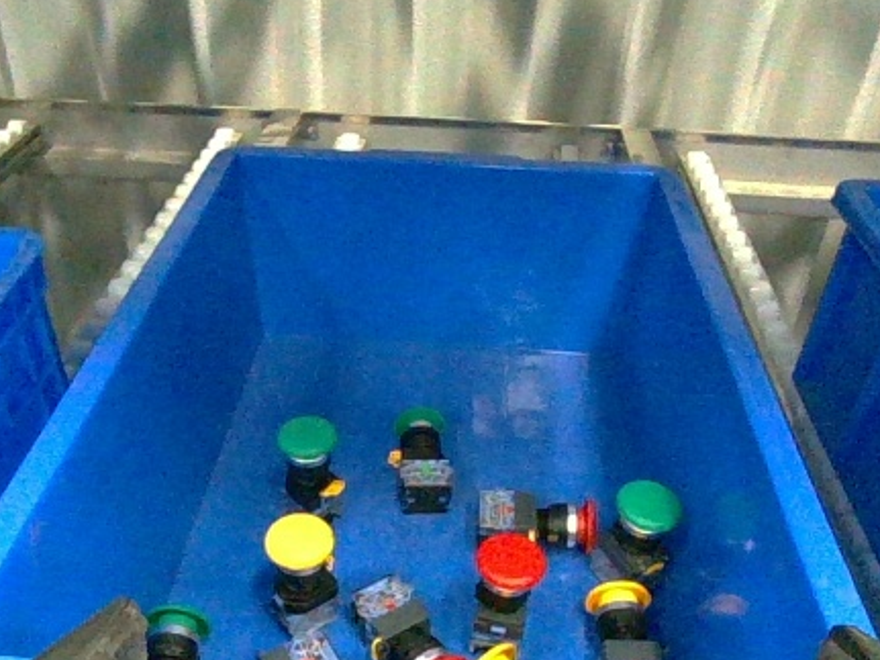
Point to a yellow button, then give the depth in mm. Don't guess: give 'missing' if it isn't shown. (297, 544), 464 mm
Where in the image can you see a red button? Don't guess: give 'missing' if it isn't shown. (511, 564)
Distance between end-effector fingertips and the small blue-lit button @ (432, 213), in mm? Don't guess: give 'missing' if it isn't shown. missing
